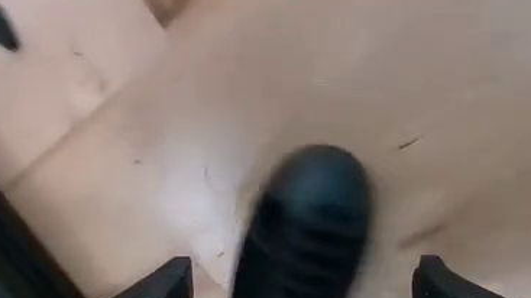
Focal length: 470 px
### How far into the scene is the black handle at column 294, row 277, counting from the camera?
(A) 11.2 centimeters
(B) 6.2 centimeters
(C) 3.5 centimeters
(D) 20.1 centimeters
A

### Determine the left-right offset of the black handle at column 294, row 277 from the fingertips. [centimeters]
0.2 centimeters to the left

